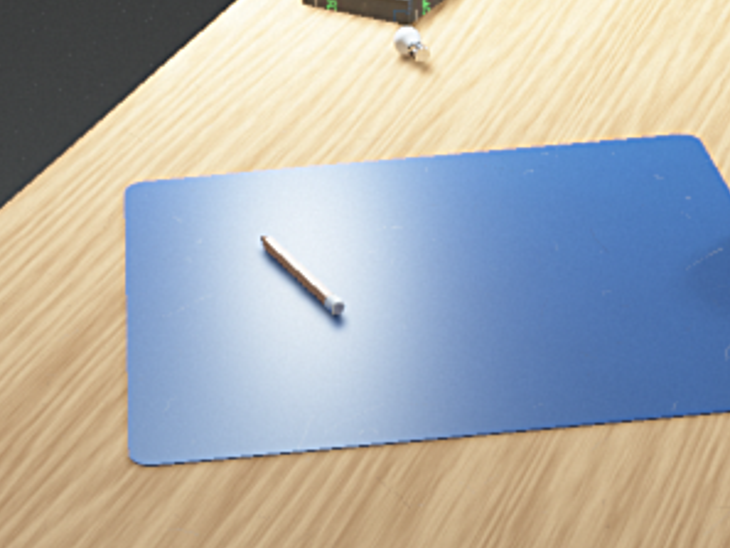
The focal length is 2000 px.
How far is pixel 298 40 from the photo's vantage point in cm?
171.0

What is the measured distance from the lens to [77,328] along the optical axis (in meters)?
1.32

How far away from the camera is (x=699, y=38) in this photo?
1.68m

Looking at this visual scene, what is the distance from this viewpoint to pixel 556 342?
1.28 metres

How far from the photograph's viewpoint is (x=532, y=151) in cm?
151.1

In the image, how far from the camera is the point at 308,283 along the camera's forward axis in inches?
52.79

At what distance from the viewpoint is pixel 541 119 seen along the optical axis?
156.0 centimetres

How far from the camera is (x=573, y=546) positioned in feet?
3.63
